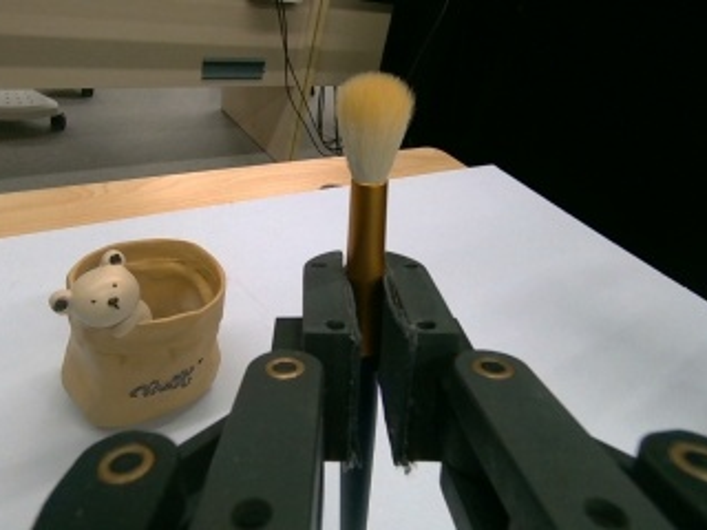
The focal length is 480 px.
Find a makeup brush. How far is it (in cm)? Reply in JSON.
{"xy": [367, 226], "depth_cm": 9.6}
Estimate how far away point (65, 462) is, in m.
0.238
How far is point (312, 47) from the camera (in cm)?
158.5
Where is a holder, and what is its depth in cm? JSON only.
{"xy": [142, 336], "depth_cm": 22.2}
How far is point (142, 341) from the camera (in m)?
0.223
